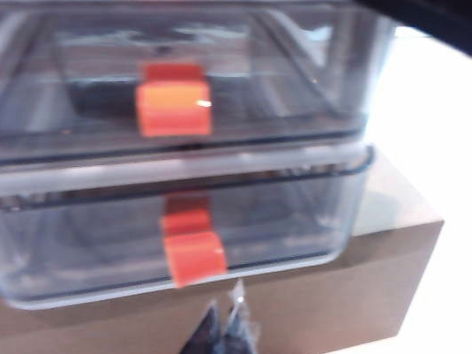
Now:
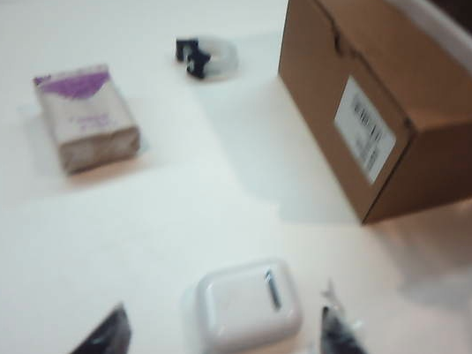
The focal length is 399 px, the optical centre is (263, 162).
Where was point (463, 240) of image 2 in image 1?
out of view
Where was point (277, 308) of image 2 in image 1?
out of view
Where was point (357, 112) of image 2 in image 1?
out of view
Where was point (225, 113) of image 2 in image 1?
out of view
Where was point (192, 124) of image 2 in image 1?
out of view
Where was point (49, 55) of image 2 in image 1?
out of view
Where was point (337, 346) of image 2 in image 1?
on the gripper
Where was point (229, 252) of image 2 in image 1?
out of view
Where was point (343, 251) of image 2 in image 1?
out of view
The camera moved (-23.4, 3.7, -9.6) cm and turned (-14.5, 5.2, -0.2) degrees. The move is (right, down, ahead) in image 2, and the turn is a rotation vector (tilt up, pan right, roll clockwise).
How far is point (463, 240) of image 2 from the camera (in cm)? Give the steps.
In image 1: out of view, so can't triangulate
Depth by eye ≈ 28.7 cm
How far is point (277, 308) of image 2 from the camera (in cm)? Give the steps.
In image 1: out of view, so can't triangulate
Depth by eye ≈ 22.1 cm
